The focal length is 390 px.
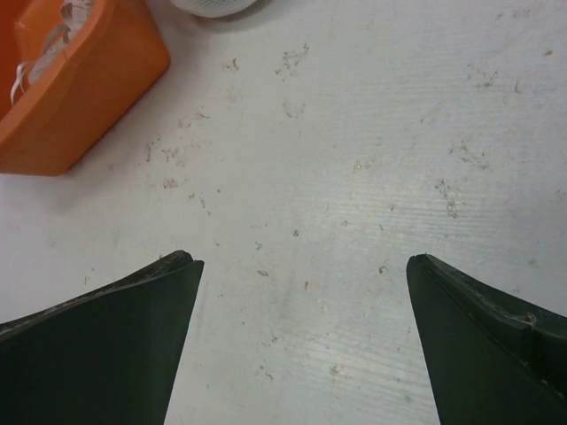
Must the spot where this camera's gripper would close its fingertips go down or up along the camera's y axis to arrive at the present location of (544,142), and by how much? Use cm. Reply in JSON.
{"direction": "up", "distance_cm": 6.4}

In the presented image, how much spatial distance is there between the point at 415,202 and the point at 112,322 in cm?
23.0

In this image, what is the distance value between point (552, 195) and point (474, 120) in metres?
0.07

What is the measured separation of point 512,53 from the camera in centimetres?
25.5

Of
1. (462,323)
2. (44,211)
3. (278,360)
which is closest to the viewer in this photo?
(462,323)

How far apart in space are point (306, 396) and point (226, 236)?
0.15 metres

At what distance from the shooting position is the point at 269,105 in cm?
35.3

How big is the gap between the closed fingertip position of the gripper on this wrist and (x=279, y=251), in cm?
17.4

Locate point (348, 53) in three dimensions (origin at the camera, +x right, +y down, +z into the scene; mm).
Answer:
(55, -134, 321)

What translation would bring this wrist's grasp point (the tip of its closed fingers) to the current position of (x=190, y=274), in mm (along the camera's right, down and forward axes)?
(-41, 5, -5)

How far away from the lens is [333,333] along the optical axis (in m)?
0.29

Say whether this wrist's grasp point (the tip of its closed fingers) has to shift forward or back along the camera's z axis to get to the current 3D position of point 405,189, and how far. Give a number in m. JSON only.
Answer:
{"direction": "forward", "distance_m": 0.128}

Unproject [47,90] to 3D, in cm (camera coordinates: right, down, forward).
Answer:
(-20.3, -10.5, 34.2)

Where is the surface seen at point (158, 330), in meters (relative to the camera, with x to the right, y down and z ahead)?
(-0.036, 0.034, 0.114)

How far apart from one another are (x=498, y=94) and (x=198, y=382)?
33.3cm

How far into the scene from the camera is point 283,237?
1.060 ft

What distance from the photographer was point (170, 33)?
0.44 meters

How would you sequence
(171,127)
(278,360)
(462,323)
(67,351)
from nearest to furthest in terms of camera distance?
1. (67,351)
2. (462,323)
3. (278,360)
4. (171,127)

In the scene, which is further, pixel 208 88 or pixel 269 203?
pixel 208 88

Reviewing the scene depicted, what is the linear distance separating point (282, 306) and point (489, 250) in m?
0.16

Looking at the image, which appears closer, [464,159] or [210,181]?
[464,159]

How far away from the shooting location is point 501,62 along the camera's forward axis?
0.26m

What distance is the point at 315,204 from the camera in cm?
31.3

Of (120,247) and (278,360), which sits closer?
(278,360)

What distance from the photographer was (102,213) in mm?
449

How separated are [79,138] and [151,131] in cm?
8.2

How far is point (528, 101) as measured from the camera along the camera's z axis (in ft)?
0.80
